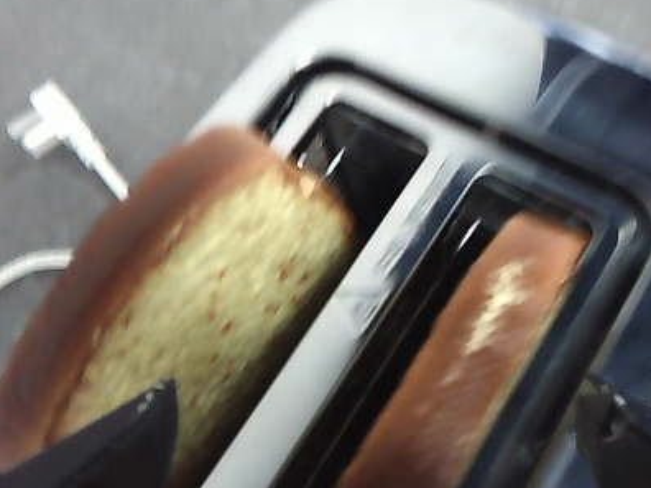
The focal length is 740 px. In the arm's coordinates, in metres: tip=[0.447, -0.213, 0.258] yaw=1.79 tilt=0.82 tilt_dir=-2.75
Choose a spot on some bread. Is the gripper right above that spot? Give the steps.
Bread: at (436, 432)
Where the gripper would land: (394, 423)
Gap right in the image ≈ 0.009 m
Gap up in the image ≈ -0.002 m
Image right, in the arm's axes = (cos(yaw), sin(yaw)) = (cos(1.79), sin(1.79)) = (-0.217, 0.976)
Image up, in the arm's axes = (-sin(yaw), cos(yaw)) = (-0.976, -0.217)
Move = gap right × image right + gap up × image up = 0.009 × (-0.217, 0.976) + (-0.002) × (-0.976, -0.217) = (0.000, 0.009) m
Target = tip + move = (0.447, -0.213) + (0.000, 0.009) = (0.447, -0.204) m
Distance to move = √(0.000² + 0.009²) = 0.009 m
Lined up (within 0.02 m)? 0.009 < 0.02, so yes
